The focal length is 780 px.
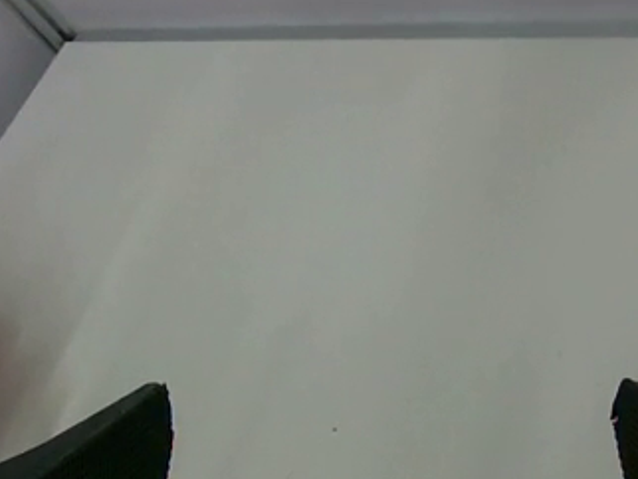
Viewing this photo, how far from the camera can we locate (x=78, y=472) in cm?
10.9

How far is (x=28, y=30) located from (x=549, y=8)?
2.111 feet

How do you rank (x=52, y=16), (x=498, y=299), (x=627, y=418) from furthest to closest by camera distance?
(x=52, y=16) > (x=498, y=299) > (x=627, y=418)

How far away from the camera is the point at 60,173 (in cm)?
81.5

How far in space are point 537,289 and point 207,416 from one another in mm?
253

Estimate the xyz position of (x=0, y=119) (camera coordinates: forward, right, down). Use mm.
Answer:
(972, -375, -140)

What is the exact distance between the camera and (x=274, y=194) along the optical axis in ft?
2.171

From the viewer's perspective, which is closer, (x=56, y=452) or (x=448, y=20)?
(x=56, y=452)

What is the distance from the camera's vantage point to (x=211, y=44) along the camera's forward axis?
2.710 ft

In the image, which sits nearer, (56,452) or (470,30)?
(56,452)

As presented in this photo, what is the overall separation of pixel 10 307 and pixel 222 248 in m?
0.222

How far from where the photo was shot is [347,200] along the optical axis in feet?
2.037

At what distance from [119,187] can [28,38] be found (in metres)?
0.342

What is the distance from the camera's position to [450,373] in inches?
19.59

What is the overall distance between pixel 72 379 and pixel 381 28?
41.1 centimetres

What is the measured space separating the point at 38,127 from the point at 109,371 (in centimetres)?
36.1

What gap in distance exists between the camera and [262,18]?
32.08 inches

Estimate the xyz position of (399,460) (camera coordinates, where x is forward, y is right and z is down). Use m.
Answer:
(0.481, 0.051, 0.140)

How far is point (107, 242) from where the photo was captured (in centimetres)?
72.2

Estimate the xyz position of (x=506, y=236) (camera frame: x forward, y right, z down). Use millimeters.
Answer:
(537, 132, -2)

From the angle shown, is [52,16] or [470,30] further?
[52,16]

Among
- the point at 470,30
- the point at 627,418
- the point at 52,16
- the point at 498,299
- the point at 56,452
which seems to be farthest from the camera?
the point at 52,16

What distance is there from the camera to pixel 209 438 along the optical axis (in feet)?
1.821
